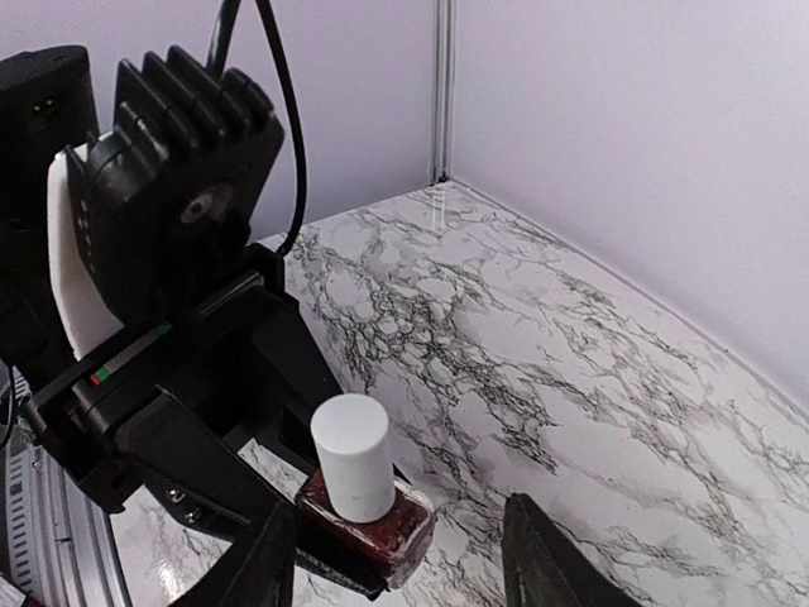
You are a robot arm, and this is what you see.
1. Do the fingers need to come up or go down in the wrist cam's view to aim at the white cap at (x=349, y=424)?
Up
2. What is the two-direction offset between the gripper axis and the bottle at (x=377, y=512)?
Left 0.5 cm; up 0.3 cm
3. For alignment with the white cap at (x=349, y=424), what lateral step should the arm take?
Left 1.0 cm
